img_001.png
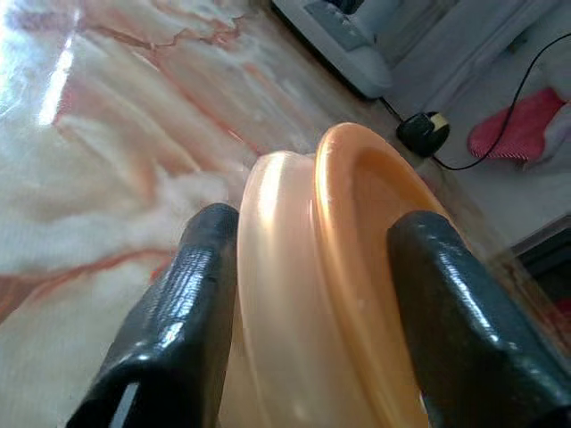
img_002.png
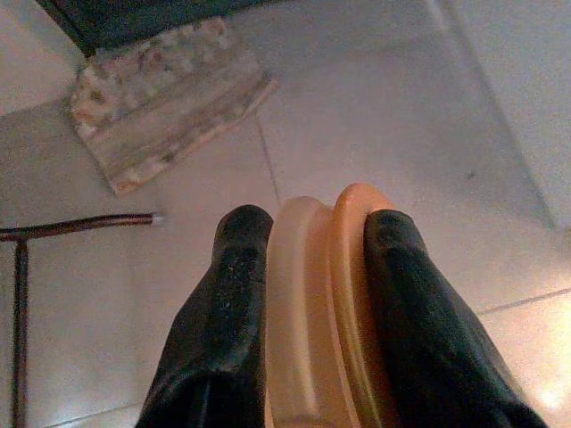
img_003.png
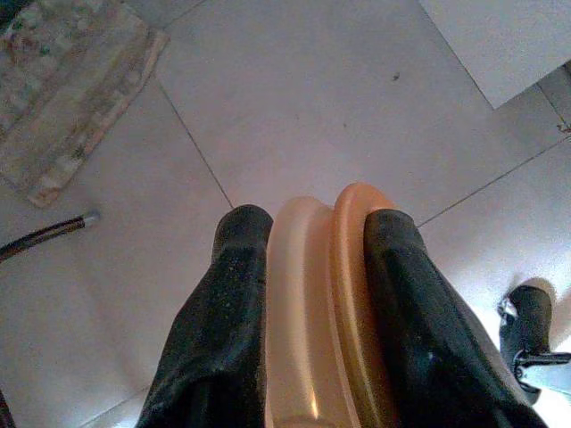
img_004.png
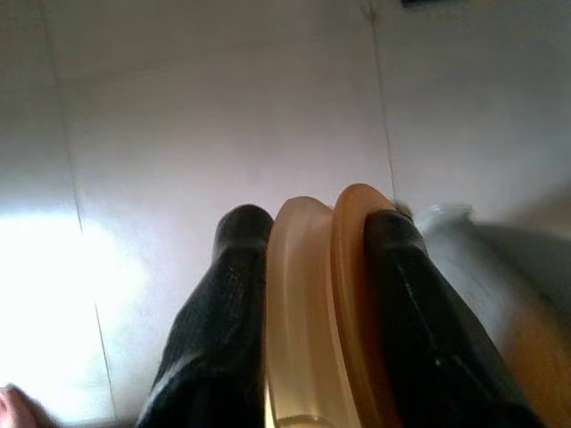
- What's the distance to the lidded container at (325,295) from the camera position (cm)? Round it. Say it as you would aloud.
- eight centimetres
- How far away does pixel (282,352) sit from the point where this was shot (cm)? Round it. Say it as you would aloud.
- seven centimetres
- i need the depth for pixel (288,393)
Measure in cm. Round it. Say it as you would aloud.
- seven centimetres
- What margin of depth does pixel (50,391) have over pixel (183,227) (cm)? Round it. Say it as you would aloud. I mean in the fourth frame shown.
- ten centimetres
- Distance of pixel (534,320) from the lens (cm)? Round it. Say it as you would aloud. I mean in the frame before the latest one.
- fifty-six centimetres
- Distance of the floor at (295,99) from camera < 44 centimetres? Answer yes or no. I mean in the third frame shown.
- no
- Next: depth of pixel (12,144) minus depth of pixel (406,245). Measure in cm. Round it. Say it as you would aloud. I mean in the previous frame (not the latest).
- sixty-three centimetres
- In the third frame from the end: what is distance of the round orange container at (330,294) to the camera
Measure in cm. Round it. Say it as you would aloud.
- eight centimetres
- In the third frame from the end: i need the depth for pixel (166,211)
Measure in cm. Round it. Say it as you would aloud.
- seventy-three centimetres
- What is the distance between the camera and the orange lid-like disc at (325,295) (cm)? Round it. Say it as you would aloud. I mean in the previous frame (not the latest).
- eight centimetres
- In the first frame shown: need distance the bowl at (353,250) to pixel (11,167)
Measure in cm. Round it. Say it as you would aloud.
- eleven centimetres
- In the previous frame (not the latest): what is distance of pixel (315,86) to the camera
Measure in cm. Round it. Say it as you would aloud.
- sixty-five centimetres
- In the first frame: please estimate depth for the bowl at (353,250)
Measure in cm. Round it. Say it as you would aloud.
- eight centimetres
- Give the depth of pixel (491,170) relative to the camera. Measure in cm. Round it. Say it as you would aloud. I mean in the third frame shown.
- sixty-one centimetres
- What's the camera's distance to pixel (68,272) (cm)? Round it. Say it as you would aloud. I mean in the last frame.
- seventy-two centimetres
